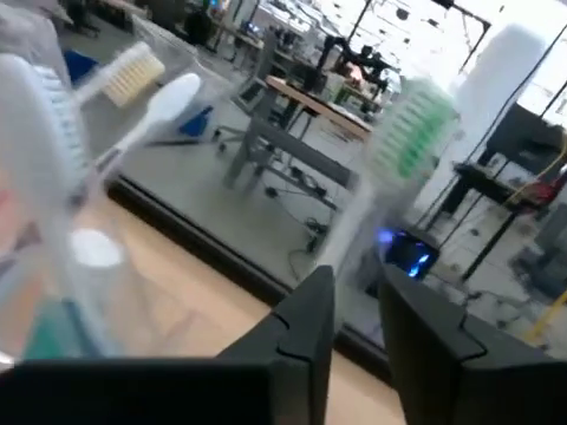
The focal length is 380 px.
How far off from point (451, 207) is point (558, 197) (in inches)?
29.13

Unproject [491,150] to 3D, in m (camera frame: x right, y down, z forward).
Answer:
(1.517, -0.451, 2.657)

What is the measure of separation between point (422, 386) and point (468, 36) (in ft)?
11.471

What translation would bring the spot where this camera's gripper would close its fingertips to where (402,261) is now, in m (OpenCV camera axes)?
(0.696, 0.277, 2.145)

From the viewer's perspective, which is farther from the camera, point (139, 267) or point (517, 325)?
point (517, 325)

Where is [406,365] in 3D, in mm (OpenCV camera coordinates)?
(26, 33, 79)

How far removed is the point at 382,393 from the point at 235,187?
2.536 m

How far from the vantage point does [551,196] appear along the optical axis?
8.015ft

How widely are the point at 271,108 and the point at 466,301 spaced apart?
2101mm

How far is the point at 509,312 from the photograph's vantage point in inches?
120.60

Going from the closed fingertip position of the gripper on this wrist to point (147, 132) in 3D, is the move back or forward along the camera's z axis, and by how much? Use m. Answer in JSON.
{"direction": "forward", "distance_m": 0.069}

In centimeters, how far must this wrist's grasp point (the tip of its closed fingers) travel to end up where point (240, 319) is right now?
21.3

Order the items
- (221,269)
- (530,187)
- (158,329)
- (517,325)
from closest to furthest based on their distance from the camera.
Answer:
(158,329) < (221,269) < (530,187) < (517,325)

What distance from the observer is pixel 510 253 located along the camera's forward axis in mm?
3047

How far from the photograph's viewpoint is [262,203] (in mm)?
2762

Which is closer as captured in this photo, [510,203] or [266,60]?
[510,203]

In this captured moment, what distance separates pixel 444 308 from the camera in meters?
0.073

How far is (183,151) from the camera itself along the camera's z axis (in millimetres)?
2901

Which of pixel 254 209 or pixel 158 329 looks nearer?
pixel 158 329

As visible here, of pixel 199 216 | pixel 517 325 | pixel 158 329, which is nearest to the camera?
pixel 158 329

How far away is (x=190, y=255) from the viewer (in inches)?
13.61

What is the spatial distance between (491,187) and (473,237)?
504 mm

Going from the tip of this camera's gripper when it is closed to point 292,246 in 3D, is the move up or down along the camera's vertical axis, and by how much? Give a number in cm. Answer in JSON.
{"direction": "down", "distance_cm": 19.3}

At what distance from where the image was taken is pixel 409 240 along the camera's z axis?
2211mm

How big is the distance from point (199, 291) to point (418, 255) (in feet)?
6.868

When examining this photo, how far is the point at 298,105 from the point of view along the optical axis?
298.9 cm

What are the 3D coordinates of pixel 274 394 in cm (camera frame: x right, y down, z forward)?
(-0.1, 1.7, 3.6)
